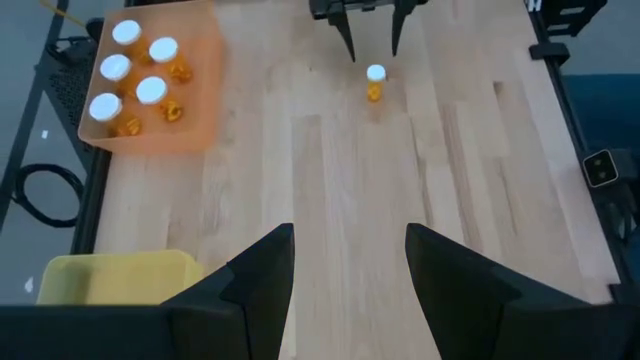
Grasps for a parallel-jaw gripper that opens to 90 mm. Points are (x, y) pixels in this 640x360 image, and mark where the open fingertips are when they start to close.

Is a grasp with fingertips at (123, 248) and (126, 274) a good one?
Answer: Yes

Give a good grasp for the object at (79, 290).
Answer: [[128, 273], [130, 248]]

